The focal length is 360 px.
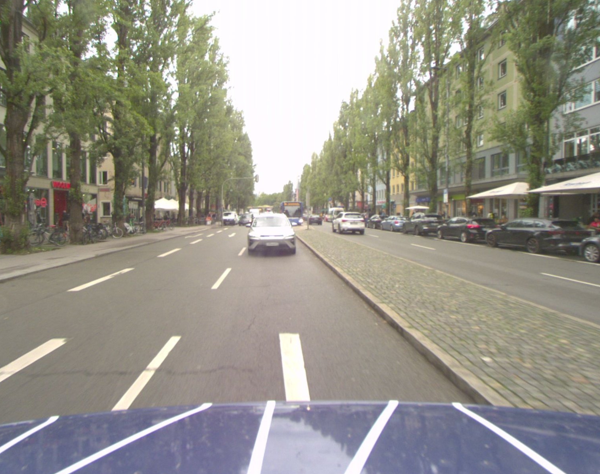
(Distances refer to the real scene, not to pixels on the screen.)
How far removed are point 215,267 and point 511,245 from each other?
42.8ft

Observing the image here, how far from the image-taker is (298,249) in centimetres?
1540

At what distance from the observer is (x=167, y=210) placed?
48.1 meters

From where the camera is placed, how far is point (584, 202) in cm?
2933

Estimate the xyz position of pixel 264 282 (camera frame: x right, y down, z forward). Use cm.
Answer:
(-88, 105, 856)

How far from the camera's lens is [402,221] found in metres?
31.3

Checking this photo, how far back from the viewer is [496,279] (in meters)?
9.25

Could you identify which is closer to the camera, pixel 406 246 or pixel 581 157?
pixel 406 246

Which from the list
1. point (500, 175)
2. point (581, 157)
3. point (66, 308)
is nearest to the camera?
point (66, 308)

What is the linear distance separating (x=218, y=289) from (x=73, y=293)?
126 inches

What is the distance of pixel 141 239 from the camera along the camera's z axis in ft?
74.4

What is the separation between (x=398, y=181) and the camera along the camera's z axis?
63856mm

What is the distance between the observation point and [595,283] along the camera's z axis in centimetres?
909

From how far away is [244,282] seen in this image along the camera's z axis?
885cm

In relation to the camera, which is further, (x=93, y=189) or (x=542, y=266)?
(x=93, y=189)

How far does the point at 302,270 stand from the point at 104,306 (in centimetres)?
520

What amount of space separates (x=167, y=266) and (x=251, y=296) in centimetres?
527

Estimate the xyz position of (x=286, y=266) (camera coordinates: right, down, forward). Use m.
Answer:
(-0.47, 0.87, 11.10)

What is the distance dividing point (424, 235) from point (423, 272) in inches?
699

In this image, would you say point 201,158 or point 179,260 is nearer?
point 179,260

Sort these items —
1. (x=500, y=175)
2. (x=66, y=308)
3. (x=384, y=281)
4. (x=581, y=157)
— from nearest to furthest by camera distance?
(x=66, y=308)
(x=384, y=281)
(x=581, y=157)
(x=500, y=175)

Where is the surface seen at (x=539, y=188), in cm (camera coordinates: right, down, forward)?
(1345, -278, 2162)

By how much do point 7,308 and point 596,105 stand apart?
3268 cm
